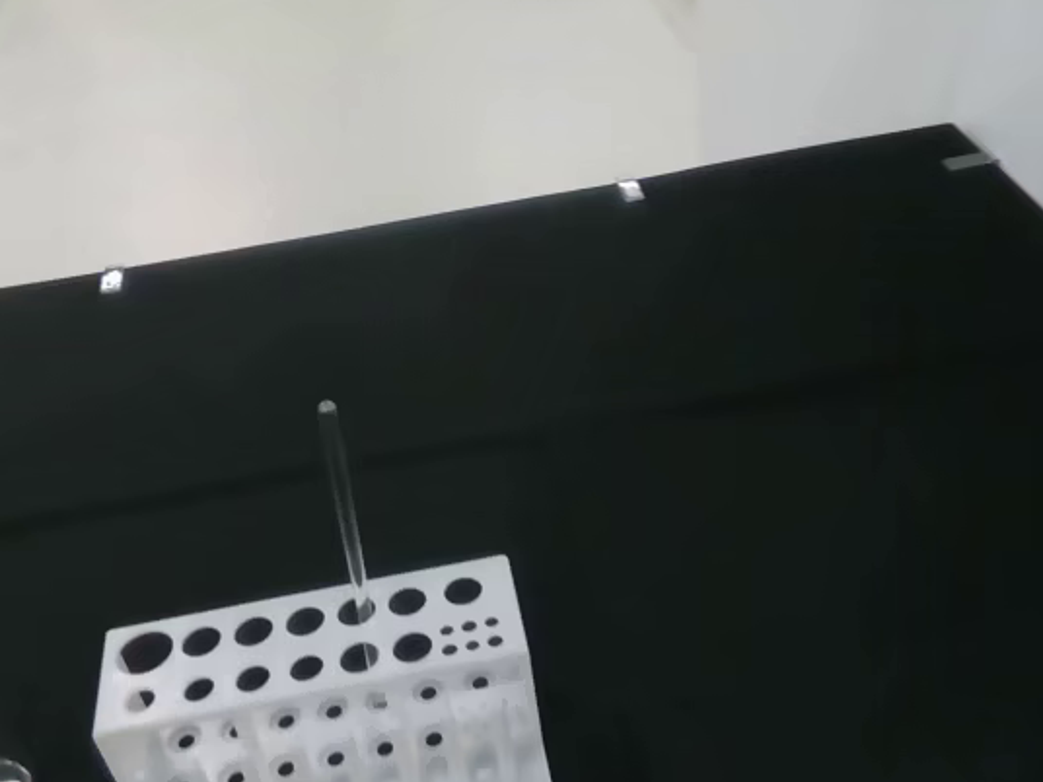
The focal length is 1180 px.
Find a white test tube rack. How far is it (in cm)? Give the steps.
Location: (325, 722)
Edge pixels: (103, 760), (533, 676)
Apparent span = √((533 - 103)² + (760 - 676)²) = 438 px
Real span ≈ 22.8 cm
Depth = focal length × real span / apparent span = 1180 × 22.8 / 438 = 61.4 cm
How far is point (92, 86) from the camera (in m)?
3.15
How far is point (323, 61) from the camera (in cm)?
313.1
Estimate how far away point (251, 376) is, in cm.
98.1
